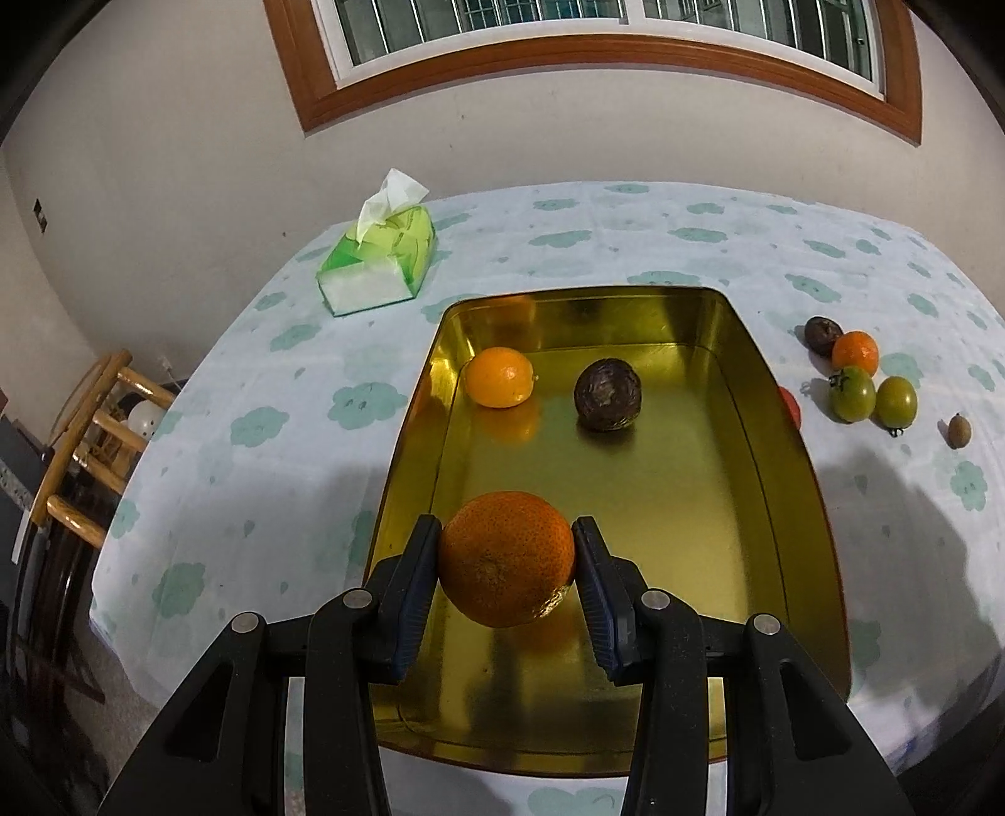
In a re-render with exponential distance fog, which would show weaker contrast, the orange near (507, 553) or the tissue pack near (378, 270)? the tissue pack
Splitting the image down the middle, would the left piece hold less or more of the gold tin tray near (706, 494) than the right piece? less
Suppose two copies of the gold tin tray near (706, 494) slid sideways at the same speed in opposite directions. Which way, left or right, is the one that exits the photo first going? right
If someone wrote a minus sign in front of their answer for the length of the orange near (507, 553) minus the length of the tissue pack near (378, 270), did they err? no
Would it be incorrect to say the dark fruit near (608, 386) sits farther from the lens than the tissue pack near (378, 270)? yes
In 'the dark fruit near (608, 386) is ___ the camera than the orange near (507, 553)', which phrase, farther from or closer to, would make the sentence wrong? closer to
